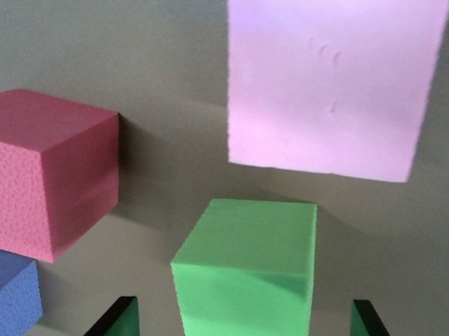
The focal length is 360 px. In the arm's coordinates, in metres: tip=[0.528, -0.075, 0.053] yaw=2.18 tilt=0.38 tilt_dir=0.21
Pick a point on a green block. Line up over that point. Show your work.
Green block: at (246, 293)
Where the gripper would land: (245, 317)
Offset right in the picture ≈ 0.002 m
Offset up in the picture ≈ 0.015 m
Picture right, in the arm's axes = (cos(yaw), sin(yaw)) = (cos(2.18), sin(2.18)) = (-0.572, 0.820)
Picture up, in the arm's axes = (-sin(yaw), cos(yaw)) = (-0.820, -0.572)
Move = offset right * picture right + offset up * picture up = 0.002 * (-0.572, 0.820) + 0.015 * (-0.820, -0.572) = (-0.013, -0.007) m
Goal = tip + move = (0.528, -0.075) + (-0.013, -0.007) = (0.515, -0.082) m
Length of the move = sqrt((-0.013)^2 + (-0.007)^2) = 0.015 m
Already lined up (within 0.02 m)? 0.015 < 0.02, so yes
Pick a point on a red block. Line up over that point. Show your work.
Red block: at (36, 173)
Where the gripper would land: (245, 317)
Offset right in the picture ≈ -0.085 m
Offset up in the picture ≈ 0.067 m
Picture right, in the arm's axes = (cos(yaw), sin(yaw)) = (cos(2.18), sin(2.18)) = (-0.572, 0.820)
Picture up, in the arm's axes = (-sin(yaw), cos(yaw)) = (-0.820, -0.572)
Move = offset right * picture right + offset up * picture up = -0.085 * (-0.572, 0.820) + 0.067 * (-0.820, -0.572) = (-0.006, -0.108) m
Goal = tip + move = (0.528, -0.075) + (-0.006, -0.108) = (0.522, -0.183) m
Length of the move = sqrt((-0.006)^2 + (-0.108)^2) = 0.108 m
Already lined up (within 0.02 m)? 0.108 >= 0.02, so no
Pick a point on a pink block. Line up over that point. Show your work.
Pink block: at (334, 83)
Where the gripper would land: (245, 317)
Offset right in the picture ≈ 0.034 m
Offset up in the picture ≈ 0.104 m
Picture right, in the arm's axes = (cos(yaw), sin(yaw)) = (cos(2.18), sin(2.18)) = (-0.572, 0.820)
Picture up, in the arm's axes = (-sin(yaw), cos(yaw)) = (-0.820, -0.572)
Move = offset right * picture right + offset up * picture up = 0.034 * (-0.572, 0.820) + 0.104 * (-0.820, -0.572) = (-0.105, -0.032) m
Goal = tip + move = (0.528, -0.075) + (-0.105, -0.032) = (0.423, -0.107) m
Length of the move = sqrt((-0.105)^2 + (-0.032)^2) = 0.110 m
Already lined up (within 0.02 m)? 0.110 >= 0.02, so no
